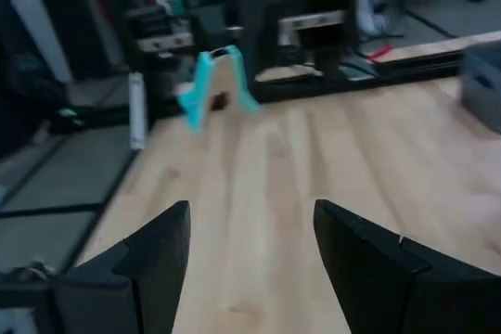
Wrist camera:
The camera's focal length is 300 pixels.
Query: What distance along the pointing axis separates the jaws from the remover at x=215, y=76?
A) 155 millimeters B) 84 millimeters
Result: B
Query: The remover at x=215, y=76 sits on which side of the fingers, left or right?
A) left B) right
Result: A
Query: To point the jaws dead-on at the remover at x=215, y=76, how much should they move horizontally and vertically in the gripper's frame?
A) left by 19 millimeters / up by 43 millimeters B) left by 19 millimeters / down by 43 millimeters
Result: A
